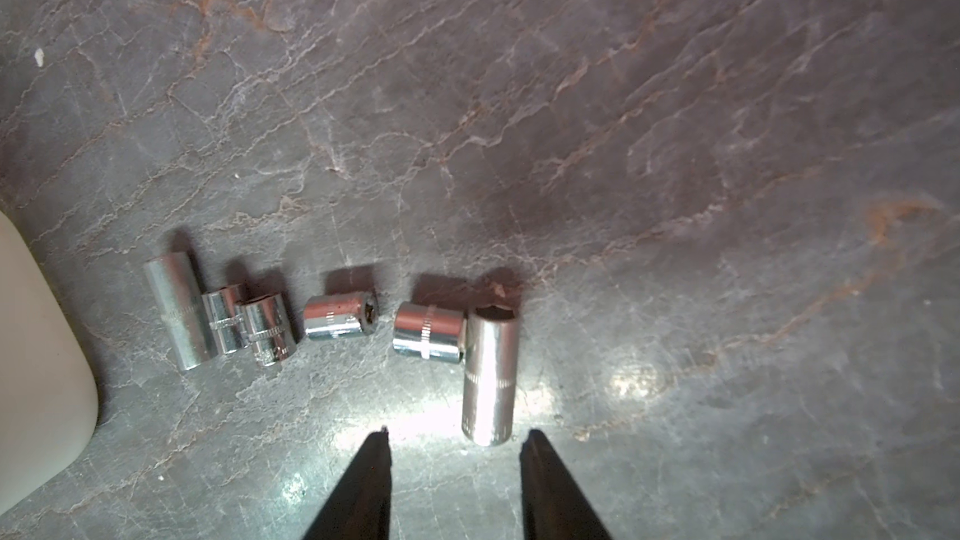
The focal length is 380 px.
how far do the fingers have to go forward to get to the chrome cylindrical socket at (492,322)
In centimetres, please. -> 4.7 centimetres
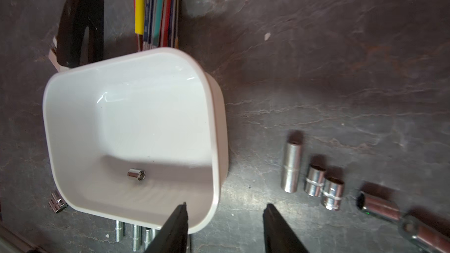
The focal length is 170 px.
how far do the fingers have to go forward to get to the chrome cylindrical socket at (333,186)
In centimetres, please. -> 5.3 centimetres
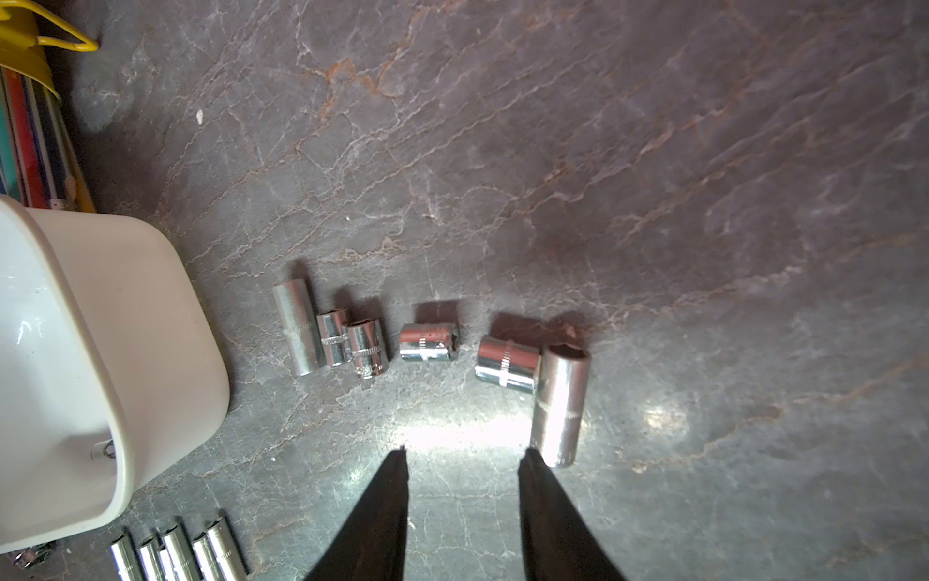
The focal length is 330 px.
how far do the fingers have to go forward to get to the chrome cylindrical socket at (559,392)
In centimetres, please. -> 3.9 centimetres
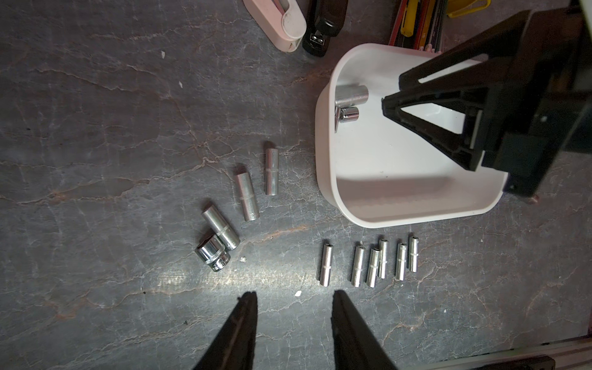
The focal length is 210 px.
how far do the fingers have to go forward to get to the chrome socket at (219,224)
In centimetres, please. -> 11.0 centimetres
